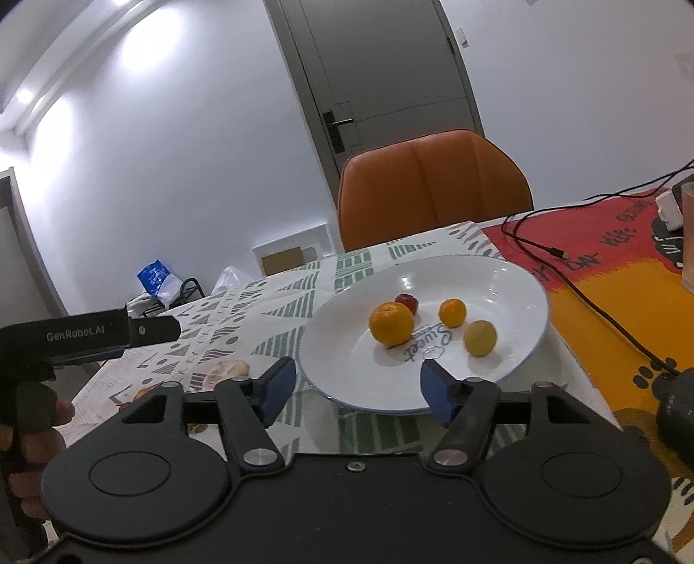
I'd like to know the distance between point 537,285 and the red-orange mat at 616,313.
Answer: 9.2 cm.
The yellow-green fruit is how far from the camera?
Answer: 21.9 cm.
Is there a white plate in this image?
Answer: Yes.
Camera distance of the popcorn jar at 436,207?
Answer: Not in frame.
